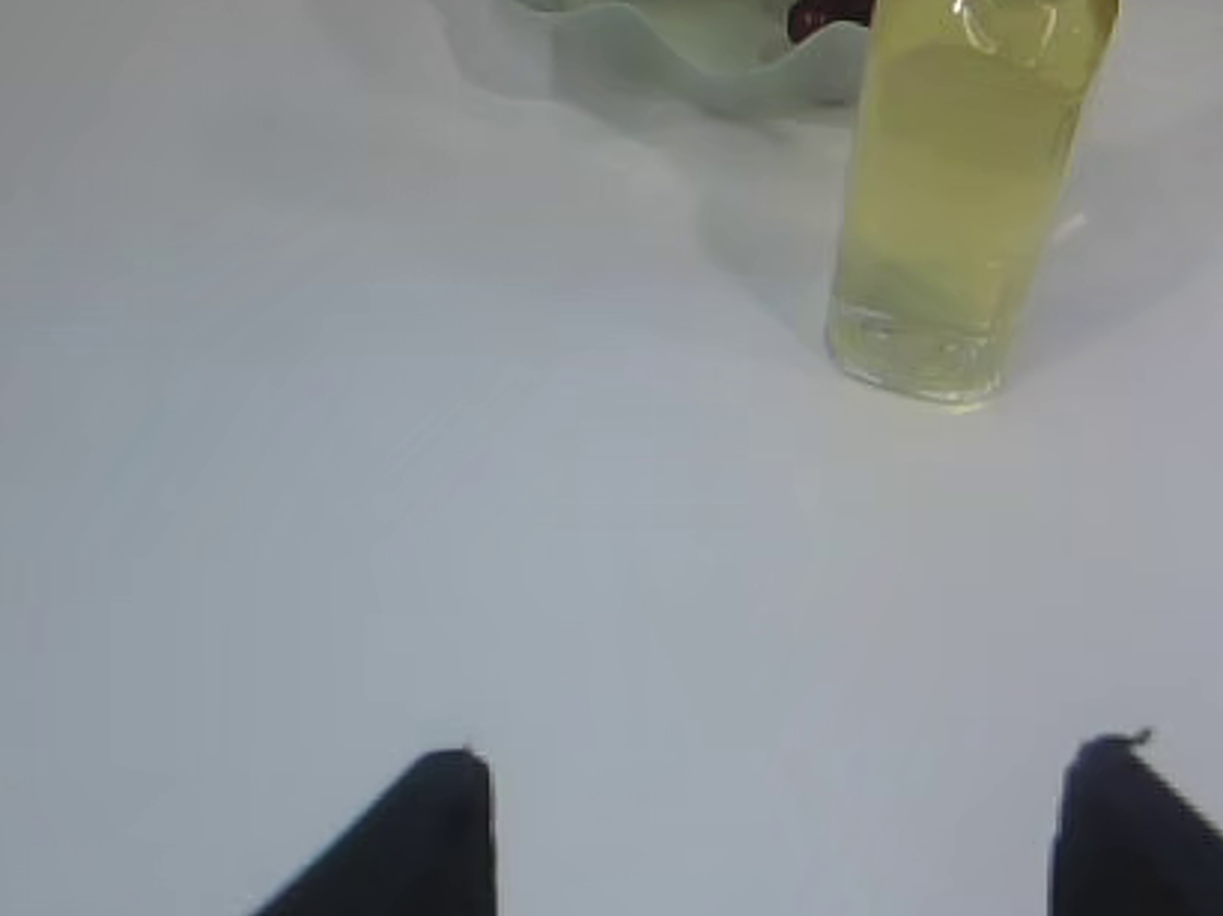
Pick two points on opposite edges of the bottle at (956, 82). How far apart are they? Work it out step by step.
Real size ≈ 5.5 cm
Edges: (868, 65), (1082, 108)
Size in the image = sqrt((1082 - 868)^2 + (108 - 65)^2) = 218 px
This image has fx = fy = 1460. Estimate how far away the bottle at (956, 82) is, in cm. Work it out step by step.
Distance from the camera = focal length * real size / size in the image = 1460 * 5.5 / 218 = 36.8 cm
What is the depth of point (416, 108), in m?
0.523
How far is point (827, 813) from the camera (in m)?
0.369
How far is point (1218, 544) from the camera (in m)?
0.433
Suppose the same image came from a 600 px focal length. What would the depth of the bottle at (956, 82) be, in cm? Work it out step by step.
Distance from the camera = focal length * real size / size in the image = 600 * 5.5 / 218 = 15.1 cm
